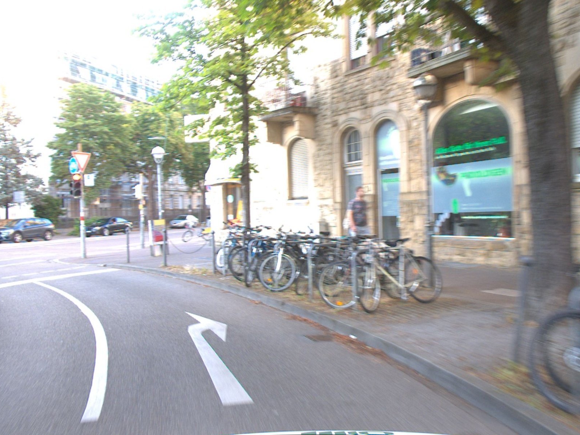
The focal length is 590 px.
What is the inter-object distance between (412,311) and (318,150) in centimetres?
1124

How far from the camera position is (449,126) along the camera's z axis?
1646cm

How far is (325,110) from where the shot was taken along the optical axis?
18613 mm

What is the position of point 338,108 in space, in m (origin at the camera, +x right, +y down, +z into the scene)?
(1.51, -3.24, 18.11)

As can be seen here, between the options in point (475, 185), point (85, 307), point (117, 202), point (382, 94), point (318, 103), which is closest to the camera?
point (85, 307)

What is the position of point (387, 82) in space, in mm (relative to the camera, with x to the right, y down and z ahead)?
(2724, -3600, 16198)

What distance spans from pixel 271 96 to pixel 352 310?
12.2m

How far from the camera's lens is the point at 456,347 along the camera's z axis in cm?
615

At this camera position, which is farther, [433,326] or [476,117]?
[476,117]

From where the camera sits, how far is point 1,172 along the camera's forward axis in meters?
47.6

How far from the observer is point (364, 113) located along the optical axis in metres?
17.0

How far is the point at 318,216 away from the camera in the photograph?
1910 cm

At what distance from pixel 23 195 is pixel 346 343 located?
4381cm

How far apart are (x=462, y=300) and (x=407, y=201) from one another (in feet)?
23.0

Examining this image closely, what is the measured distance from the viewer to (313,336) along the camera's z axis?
7535 mm

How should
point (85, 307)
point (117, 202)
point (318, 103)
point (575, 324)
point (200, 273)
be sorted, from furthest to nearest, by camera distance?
point (117, 202) → point (318, 103) → point (200, 273) → point (85, 307) → point (575, 324)

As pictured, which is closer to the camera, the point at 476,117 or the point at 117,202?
the point at 476,117

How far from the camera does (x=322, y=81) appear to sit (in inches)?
739

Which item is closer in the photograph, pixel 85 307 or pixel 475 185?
pixel 85 307

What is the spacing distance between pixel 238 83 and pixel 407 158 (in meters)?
5.39

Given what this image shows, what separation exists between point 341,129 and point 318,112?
4.34ft

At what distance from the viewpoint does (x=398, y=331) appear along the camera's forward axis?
7.09m

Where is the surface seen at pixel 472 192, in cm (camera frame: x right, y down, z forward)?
(427, -56, 1353)
